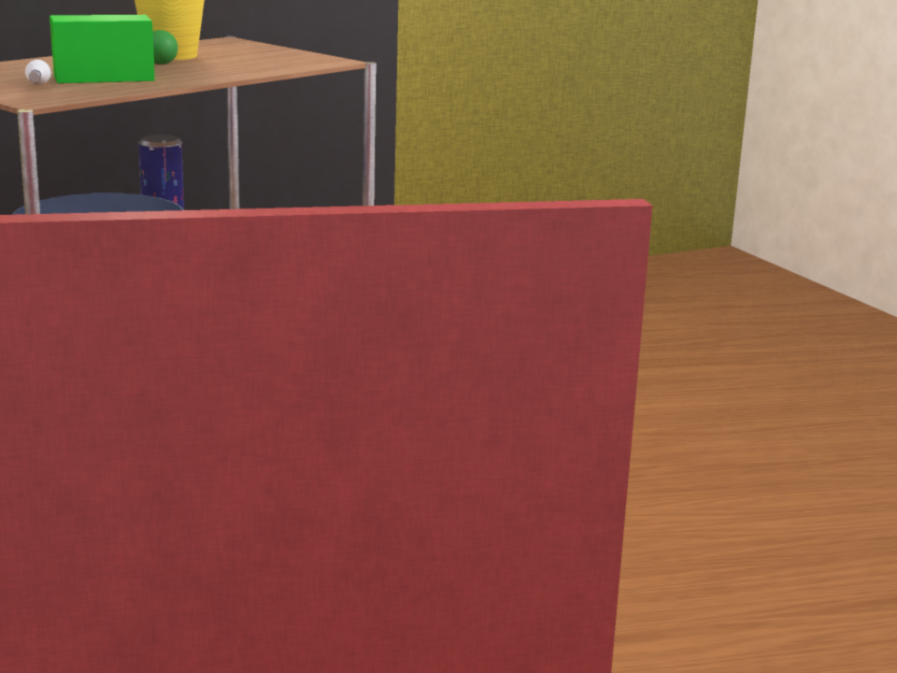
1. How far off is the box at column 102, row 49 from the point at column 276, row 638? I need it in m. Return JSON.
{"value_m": 0.71}
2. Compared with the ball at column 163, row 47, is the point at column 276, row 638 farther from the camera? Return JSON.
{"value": false}
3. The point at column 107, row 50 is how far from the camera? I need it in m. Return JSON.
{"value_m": 1.47}
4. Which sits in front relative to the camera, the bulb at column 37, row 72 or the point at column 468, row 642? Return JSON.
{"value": "point at column 468, row 642"}
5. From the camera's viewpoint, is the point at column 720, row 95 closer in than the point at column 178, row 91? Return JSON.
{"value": false}
